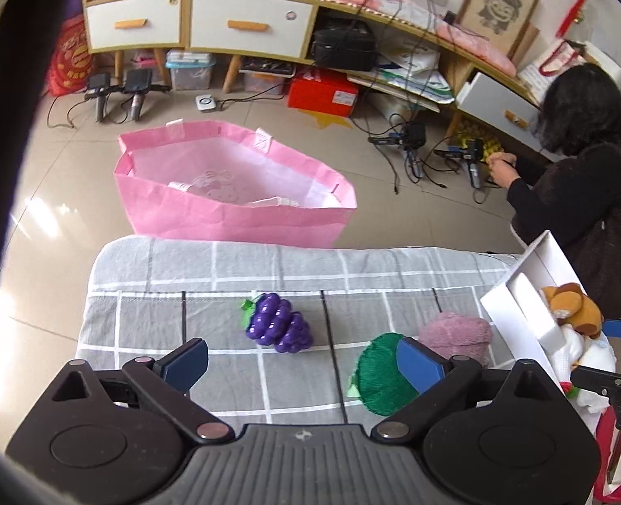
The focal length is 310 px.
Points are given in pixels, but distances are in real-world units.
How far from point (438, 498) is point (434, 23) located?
46.06 inches

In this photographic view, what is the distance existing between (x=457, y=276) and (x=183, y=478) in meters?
0.342

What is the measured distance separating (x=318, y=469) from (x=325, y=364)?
0.677ft

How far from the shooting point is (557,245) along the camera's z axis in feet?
1.189

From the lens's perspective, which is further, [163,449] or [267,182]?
[267,182]

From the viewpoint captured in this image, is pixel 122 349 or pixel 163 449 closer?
pixel 163 449

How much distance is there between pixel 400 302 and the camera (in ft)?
0.964

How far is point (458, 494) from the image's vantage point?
0.035 metres

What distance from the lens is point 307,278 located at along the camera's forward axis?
0.284 m

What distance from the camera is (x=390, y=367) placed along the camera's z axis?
0.718 feet

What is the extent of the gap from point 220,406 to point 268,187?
286 millimetres

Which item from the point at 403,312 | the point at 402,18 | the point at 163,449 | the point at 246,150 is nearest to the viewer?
the point at 163,449

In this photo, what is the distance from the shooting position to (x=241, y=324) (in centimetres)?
24.9

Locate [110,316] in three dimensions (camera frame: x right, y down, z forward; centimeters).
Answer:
(-17.8, 5.5, 22.4)

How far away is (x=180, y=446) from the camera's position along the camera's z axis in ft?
0.160

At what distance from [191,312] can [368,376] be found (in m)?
0.157

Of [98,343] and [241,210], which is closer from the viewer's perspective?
[98,343]

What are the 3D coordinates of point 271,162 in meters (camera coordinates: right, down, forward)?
(-0.052, -0.122, 0.402)

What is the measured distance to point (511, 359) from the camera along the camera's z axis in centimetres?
29.6

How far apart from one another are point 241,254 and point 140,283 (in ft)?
0.334

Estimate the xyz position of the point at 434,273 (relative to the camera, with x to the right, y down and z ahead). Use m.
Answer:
(0.136, 0.022, 0.317)

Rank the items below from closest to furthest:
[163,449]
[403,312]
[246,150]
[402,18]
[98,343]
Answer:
1. [163,449]
2. [98,343]
3. [403,312]
4. [246,150]
5. [402,18]

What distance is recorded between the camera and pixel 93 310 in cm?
22.3
